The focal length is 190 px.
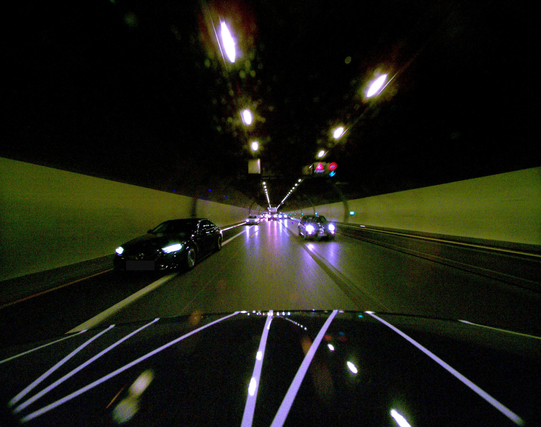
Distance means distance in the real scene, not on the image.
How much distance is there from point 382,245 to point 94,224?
11.5 meters

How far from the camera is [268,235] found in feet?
46.6

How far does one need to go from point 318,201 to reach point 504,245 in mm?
32317

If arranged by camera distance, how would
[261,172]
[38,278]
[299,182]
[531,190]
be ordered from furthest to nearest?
[299,182] → [261,172] → [531,190] → [38,278]

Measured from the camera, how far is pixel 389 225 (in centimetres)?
1629

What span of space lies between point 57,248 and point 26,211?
1269 mm

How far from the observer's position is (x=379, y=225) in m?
17.7

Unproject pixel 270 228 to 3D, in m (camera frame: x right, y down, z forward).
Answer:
(-0.16, 1.43, 20.49)

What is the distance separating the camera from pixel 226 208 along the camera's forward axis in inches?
1074

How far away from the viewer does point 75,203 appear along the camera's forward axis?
6.49 metres

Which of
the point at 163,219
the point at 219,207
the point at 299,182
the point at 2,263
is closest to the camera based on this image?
the point at 2,263

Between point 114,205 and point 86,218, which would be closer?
point 86,218

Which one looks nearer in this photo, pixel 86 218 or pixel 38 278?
pixel 38 278

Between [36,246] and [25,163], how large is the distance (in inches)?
89.1

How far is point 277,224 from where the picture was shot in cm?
2848

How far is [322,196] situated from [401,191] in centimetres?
1991

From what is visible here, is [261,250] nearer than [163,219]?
Yes

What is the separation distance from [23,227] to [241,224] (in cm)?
2632

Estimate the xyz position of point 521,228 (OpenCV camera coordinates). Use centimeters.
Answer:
(1009, 51, 766)

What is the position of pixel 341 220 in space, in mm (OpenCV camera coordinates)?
(10192, 697, 27619)

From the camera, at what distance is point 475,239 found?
30.5 feet

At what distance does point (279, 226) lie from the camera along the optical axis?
22.8m

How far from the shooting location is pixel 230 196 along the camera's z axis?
88.0 feet
